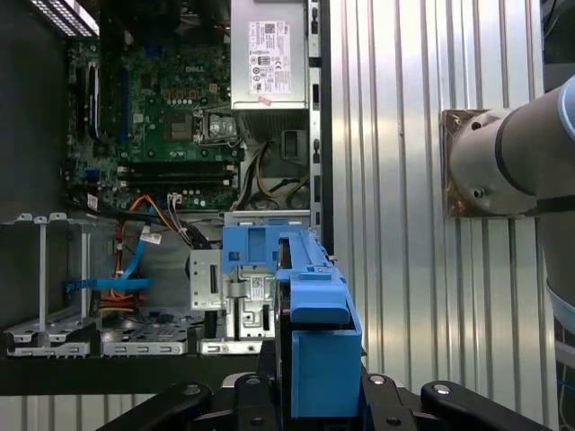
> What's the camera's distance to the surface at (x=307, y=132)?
approximately 0.363 m
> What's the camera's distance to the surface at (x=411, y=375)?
approximately 0.516 m
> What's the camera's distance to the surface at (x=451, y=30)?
approximately 0.533 m
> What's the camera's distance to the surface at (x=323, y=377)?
approximately 0.105 m
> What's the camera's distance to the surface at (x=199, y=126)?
approximately 0.502 m
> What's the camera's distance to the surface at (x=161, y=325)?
approximately 0.451 m
